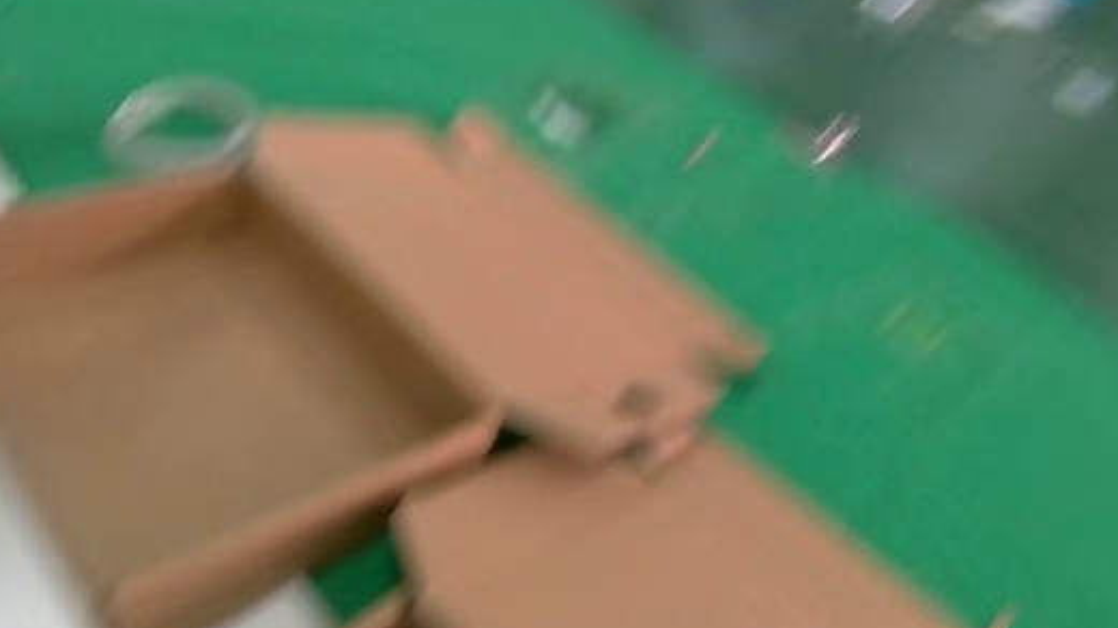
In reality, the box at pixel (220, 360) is 38.3 cm wide.
